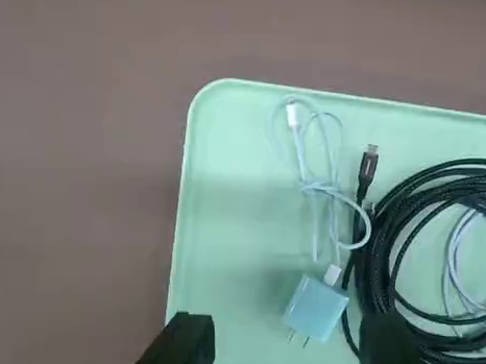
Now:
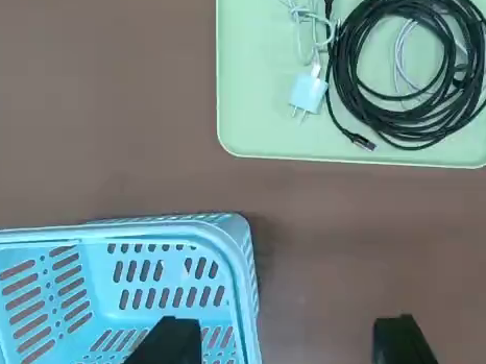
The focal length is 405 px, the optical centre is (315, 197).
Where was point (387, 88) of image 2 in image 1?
[433, 301]
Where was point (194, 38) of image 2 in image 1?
[141, 205]
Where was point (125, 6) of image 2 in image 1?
[30, 147]
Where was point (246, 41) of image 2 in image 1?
[225, 218]
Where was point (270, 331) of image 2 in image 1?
out of view
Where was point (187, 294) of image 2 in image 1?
out of view
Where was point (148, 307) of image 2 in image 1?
out of view
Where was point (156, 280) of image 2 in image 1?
out of view
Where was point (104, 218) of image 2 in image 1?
out of view
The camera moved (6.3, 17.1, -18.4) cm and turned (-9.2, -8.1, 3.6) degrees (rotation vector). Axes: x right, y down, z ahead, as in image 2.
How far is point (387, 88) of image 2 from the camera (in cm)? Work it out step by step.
In image 1: (433, 301)
Lens distortion: small
Corrected for the turn = (433, 301) rotated by (9.2, 8.1, -3.6) degrees = (499, 228)
Disparity in y = 228 - 88 = 140 px
Pixels from centre = 228 - 197 = 31 px
Depth = (focal length * move down - pixels from centre * move ahead) / disparity = (405 * 17.1 - 31 * (-18.4)) / 140 = (6925.5 - (-570.4)) / 140 = 7495.9 / 140 = 53.5 cm
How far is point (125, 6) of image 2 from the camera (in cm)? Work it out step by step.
In image 1: (30, 147)
Lens distortion: small
Corrected for the turn = (30, 147) rotated by (9.2, 8.1, -3.6) degrees = (98, 102)
Disparity in y = 102 - 6 = 96 px
Pixels from centre = 102 - 197 = -95 px
Depth = (focal length * move down - pixels from centre * move ahead) / disparity = (405 * 17.1 - (-95) * (-18.4)) / 96 = (6925.5 - 1748) / 96 = 5177.5 / 96 = 53.9 cm
